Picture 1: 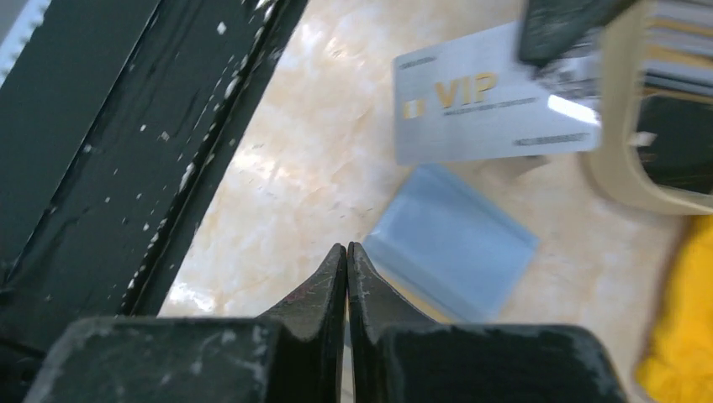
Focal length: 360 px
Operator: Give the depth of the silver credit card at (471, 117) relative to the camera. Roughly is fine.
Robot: 155 mm
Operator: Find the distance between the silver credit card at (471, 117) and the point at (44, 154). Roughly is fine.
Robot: 238 mm
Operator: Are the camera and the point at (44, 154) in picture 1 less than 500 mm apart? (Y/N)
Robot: Y
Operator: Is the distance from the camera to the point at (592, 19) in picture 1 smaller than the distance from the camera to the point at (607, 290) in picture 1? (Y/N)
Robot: Y
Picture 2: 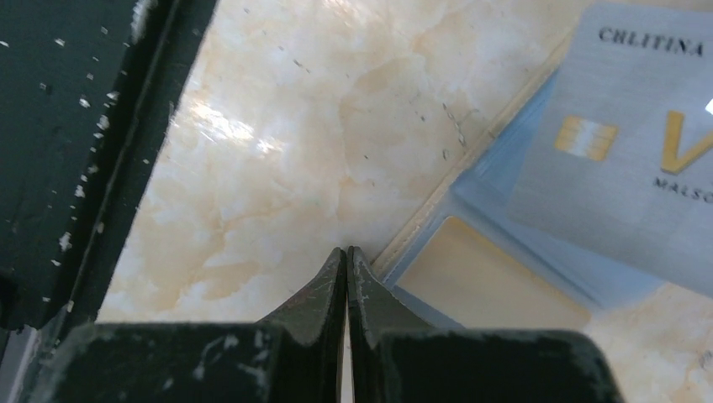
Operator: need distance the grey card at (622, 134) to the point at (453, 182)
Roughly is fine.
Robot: 65 mm
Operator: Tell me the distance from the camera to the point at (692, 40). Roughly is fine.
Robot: 69 mm
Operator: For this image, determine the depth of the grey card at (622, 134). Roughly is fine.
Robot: 79 mm
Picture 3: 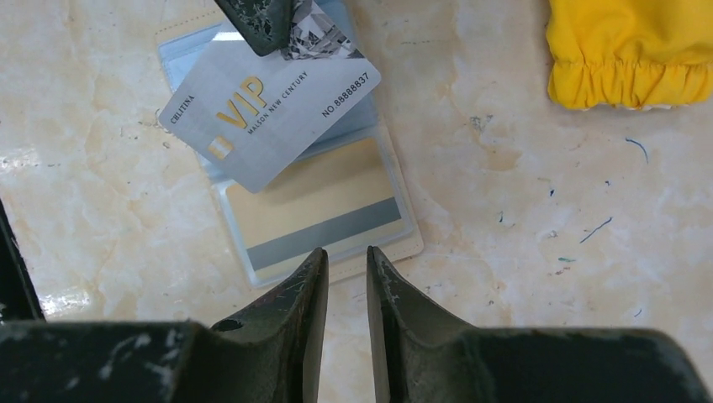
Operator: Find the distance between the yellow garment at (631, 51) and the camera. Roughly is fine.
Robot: 179 mm
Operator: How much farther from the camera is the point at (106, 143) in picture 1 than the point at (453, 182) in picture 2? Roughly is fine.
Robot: 76 mm
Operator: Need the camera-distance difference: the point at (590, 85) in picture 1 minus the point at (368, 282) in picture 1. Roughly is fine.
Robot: 26 mm
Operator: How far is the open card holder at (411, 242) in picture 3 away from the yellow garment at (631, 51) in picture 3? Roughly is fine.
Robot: 148 mm
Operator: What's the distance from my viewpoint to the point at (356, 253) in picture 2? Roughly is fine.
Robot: 133 mm
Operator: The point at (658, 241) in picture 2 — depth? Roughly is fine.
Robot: 81 mm
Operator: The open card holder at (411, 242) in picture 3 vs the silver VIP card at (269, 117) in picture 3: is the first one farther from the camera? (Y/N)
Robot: Y
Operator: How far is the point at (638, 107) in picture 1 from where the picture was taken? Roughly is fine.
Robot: 221 mm
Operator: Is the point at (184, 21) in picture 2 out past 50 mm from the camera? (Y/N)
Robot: Y
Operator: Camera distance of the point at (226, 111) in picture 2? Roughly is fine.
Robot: 129 mm
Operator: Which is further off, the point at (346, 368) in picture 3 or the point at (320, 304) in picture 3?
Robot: the point at (346, 368) in picture 3
